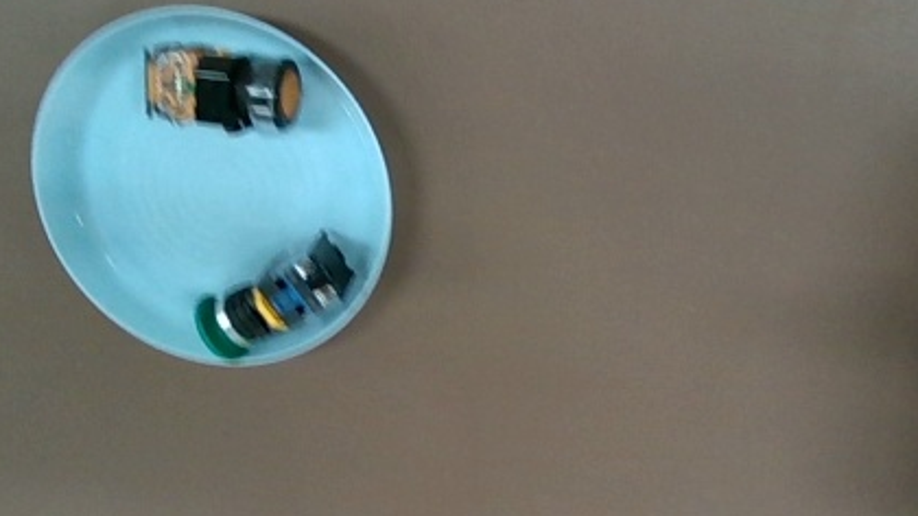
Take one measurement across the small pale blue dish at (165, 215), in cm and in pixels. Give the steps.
Physical size ≈ 18.5 cm
Edges: (33, 185), (390, 185)
Size in pixels = 390 − 33 = 357 px
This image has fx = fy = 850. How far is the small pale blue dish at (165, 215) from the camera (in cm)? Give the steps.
Distance from the camera = focal length × physical size / size in pixels = 850 × 18.5 / 357 = 44.0 cm
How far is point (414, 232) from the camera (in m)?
0.439
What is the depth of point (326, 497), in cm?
50.2
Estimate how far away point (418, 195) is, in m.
0.432
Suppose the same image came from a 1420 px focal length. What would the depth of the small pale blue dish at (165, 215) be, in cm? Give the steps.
Distance from the camera = focal length × physical size / size in pixels = 1420 × 18.5 / 357 = 73.6 cm
